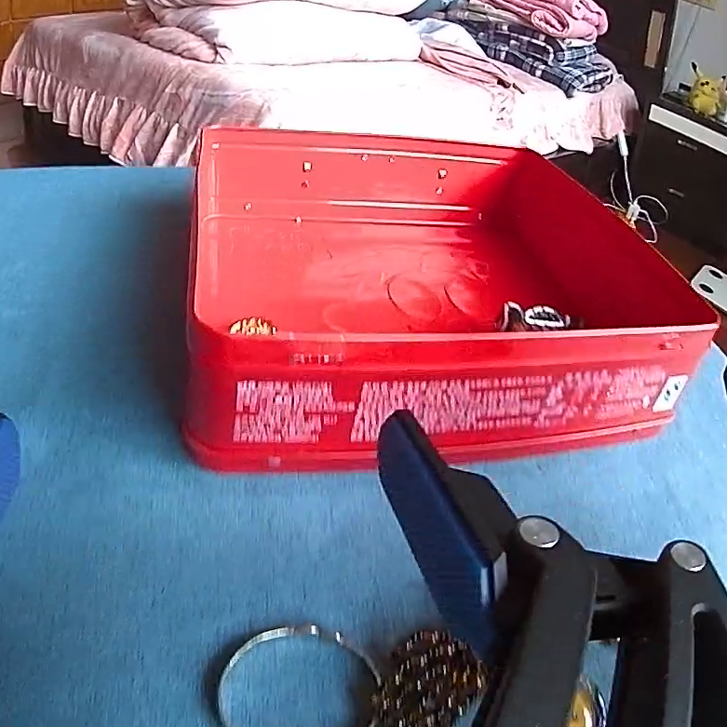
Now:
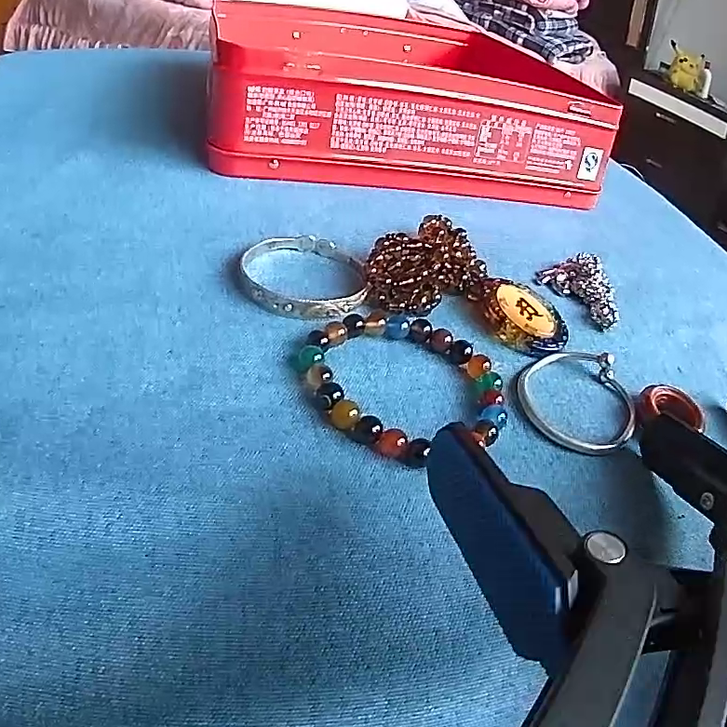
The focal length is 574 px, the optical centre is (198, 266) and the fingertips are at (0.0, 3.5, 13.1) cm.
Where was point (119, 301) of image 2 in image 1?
out of view
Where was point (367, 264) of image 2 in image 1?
[377, 680]
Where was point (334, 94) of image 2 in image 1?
[360, 383]
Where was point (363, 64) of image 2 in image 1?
[403, 347]
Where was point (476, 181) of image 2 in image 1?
[534, 444]
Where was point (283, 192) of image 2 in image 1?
[282, 500]
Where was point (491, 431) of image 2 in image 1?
out of view
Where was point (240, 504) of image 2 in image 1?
out of view
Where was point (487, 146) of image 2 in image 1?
[554, 408]
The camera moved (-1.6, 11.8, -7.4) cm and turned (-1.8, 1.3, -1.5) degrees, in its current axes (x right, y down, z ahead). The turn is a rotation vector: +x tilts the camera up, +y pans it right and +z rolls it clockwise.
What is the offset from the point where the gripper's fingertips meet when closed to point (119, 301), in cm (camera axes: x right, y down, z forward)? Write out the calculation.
In image 1: out of view, so can't triangulate
Estimated depth ~ 19.3 cm
Right of the camera = (x - centre x) * depth / focal length = (119 - 198) * 19.3 / 574 = -2.7 cm
Down from the camera = (y - centre y) * depth / focal length = (301 - 266) * 19.3 / 574 = 1.2 cm
Offset = (right, down, depth) - fingertips = (-2.7, 1.2, 19.3) - (0.0, 3.5, 13.1) = (-2.7, -2.3, 6.2) cm
Would the fingertips close on that exact spot? no
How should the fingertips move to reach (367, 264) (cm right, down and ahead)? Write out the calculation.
In image 1: (377, 680)
Lens distortion: too large to triangulate
Estimated depth ~ 20.3 cm
Right of the camera = (x - centre x) * depth / focal length = (367 - 198) * 20.3 / 574 = 6.0 cm
Down from the camera = (y - centre y) * depth / focal length = (264 - 266) * 20.3 / 574 = -0.1 cm
Offset = (right, down, depth) - fingertips = (6.0, -0.1, 20.3) - (0.0, 3.5, 13.1) = (6.0, -3.6, 7.2) cm
Would the fingertips close on that exact spot? no
